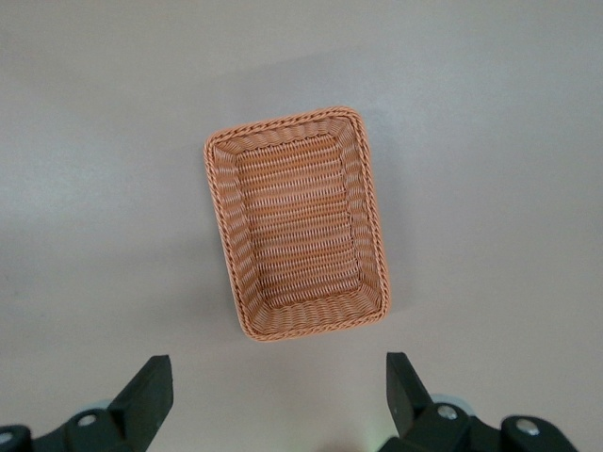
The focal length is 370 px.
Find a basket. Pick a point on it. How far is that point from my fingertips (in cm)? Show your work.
Where the fingertips would meet: pixel (279, 360), depth: about 16.4 cm
Basket: pixel (292, 187), depth: about 60.9 cm
Ahead = object depth - fingertip depth = 60.9 - 16.4 = 44.5 cm
Right of the fingertips: about -0.8 cm
Down from the fingertips: about -12.6 cm
Straight-line distance = sqrt(ahead^2 + right^2 + down^2) = sqrt(44.5^2 + (-0.8)^2 + (-12.6)^2) = 46.3 cm
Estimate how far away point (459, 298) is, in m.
0.635
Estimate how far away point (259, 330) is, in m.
0.596
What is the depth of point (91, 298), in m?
0.651
